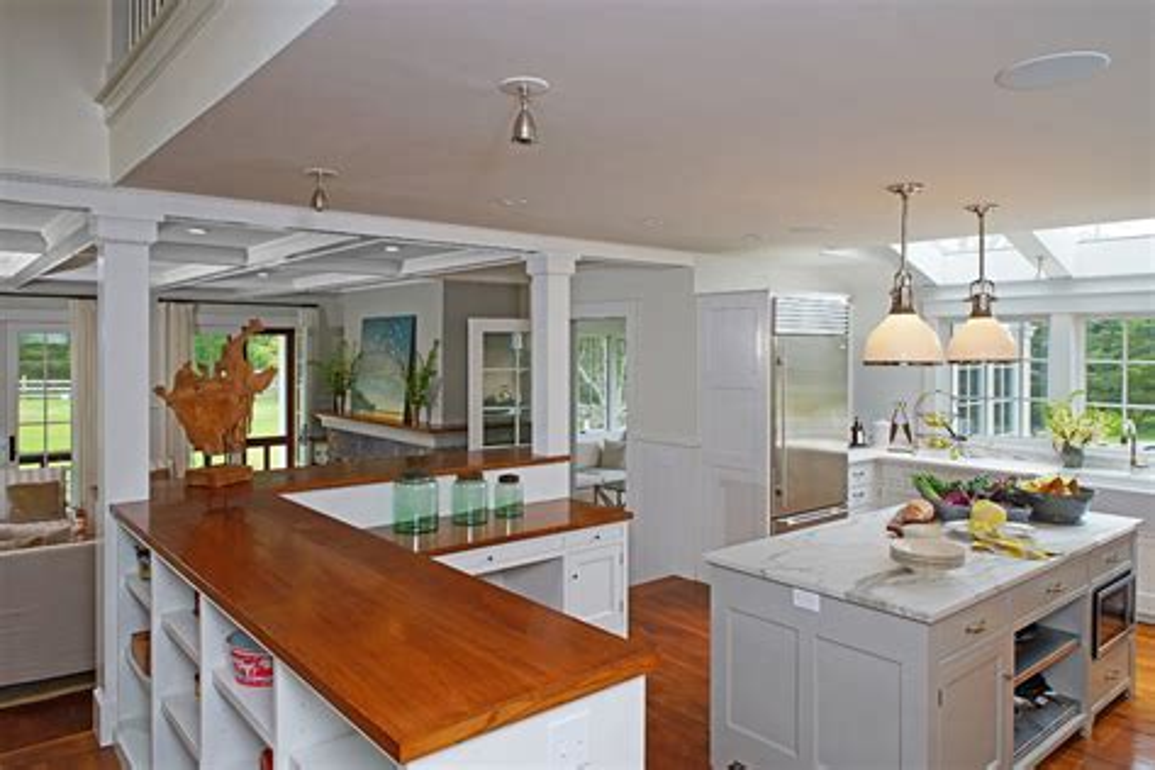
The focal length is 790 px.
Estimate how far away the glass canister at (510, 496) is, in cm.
415.2
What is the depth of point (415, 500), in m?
3.84
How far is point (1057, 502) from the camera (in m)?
3.67
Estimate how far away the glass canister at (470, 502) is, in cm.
408.2
